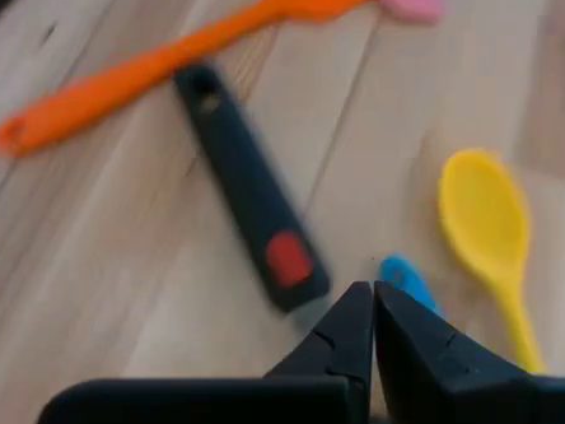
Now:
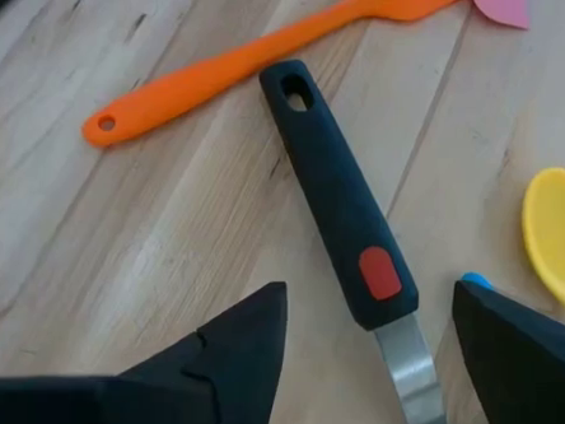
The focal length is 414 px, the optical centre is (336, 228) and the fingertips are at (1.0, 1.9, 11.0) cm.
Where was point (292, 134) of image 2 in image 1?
[203, 130]
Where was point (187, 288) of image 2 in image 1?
[107, 285]
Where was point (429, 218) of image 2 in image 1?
[350, 205]
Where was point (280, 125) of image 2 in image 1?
[196, 124]
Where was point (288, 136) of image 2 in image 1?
[202, 135]
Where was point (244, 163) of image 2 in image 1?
[162, 162]
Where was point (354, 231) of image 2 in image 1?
[262, 222]
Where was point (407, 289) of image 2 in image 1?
[318, 273]
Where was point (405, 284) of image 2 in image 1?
[315, 268]
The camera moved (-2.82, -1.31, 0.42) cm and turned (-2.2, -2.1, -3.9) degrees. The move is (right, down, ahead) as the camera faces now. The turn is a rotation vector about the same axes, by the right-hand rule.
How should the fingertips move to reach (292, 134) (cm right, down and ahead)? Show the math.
Match in image 1: (203, 130)
Lens distortion: small
Without the rotation = (203, 130) rotated by (2.2, 2.1, 3.9) degrees = (226, 106)
Shift in x = 226 − 292 = -66 px
Pixels from centre = 226 − 336 = -110 px
Depth = (focal length × move right − pixels from centre × move ahead) ÷ shift = (414 × (-2.82) − (-110) × 0.42) ÷ (-66) = (-1167.48 − (-46.2)) ÷ (-66) = -1121.28 ÷ (-66) = 17.0 cm
Right of the camera = (x − centre x) × depth ÷ focal length = (292 − 336) × 17.0 ÷ 414 = -1.8 cm
Down from the camera = (y − centre y) × depth ÷ focal length = (134 − 228) × 17.0 ÷ 414 = -3.9 cm
Offset = (right, down, depth) − fingertips = (-1.8, -3.9, 17.0) − (1.0, 1.9, 11.0) = (-2.8, -5.8, 6.0) cm
Is that point where the fingertips would close? no
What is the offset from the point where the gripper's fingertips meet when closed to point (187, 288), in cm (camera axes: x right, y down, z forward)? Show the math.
Match in image 1: (107, 285)
Lens distortion: small
Without the rotation = (107, 285) rotated by (2.2, 2.1, 3.9) degrees = (125, 253)
Shift in x = 125 − 187 = -62 px
Pixels from centre = 125 − 336 = -211 px
Depth = (focal length × move right − pixels from centre × move ahead) ÷ shift = (414 × (-2.82) − (-211) × 0.42) ÷ (-62) = (-1167.48 − (-88.62)) ÷ (-62) = -1078.86 ÷ (-62) = 17.4 cm
Right of the camera = (x − centre x) × depth ÷ focal length = (187 − 336) × 17.4 ÷ 414 = -6.3 cm
Down from the camera = (y − centre y) × depth ÷ focal length = (288 − 228) × 17.4 ÷ 414 = 2.5 cm
Offset = (right, down, depth) − fingertips = (-6.3, 2.5, 17.4) − (1.0, 1.9, 11.0) = (-7.3, 0.6, 6.4) cm
Is that point where the fingertips would close? no
